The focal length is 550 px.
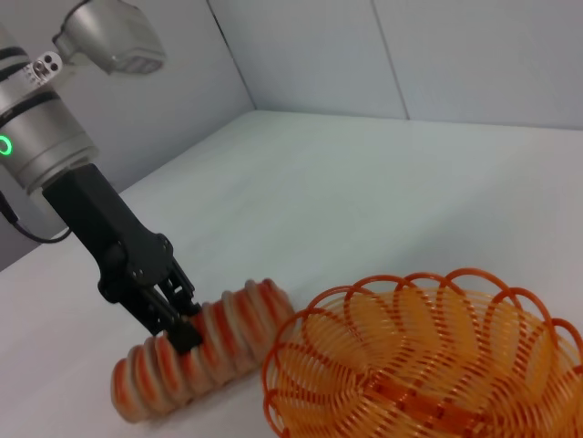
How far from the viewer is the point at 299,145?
0.736 m

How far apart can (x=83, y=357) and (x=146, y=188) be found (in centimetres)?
38.6

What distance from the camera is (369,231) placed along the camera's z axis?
1.600ft

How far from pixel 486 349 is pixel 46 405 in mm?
365

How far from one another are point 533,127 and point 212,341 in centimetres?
35.3

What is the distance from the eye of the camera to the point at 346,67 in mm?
694

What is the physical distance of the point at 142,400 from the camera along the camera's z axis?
0.374 meters

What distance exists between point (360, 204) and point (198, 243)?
7.60 inches

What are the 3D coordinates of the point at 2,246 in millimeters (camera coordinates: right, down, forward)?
(-457, 41, 862)

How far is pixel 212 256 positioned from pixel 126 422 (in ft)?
0.657

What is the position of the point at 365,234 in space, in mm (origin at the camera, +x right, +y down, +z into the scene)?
(60, 12, 486)

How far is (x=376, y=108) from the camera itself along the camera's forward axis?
68.9 centimetres

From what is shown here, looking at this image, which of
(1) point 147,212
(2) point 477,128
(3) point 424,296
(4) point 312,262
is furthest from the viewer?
(1) point 147,212

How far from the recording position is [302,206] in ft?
1.907

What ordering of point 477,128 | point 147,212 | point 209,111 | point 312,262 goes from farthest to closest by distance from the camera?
point 209,111, point 147,212, point 477,128, point 312,262

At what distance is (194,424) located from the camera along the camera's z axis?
378 mm

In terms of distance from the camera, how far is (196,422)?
0.378 metres

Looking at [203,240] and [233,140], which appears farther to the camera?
[233,140]

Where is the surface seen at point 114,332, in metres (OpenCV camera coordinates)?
(-0.173, 0.106, 0.525)

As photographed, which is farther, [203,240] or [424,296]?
[203,240]

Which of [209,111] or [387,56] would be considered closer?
[387,56]

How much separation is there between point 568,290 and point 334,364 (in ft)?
0.494

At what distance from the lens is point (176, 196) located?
0.766 metres
